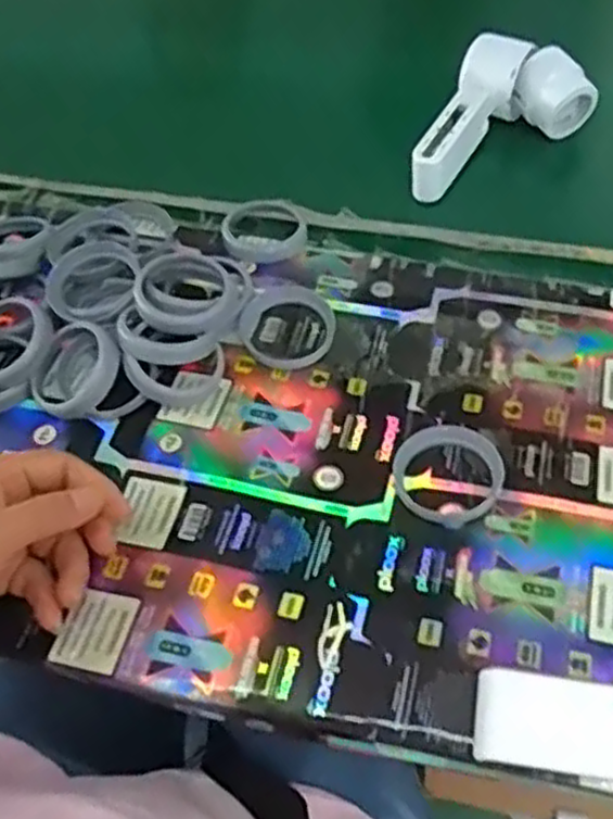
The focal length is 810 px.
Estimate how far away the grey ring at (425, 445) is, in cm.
44.6
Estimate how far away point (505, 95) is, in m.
0.579
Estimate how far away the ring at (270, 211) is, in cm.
56.4
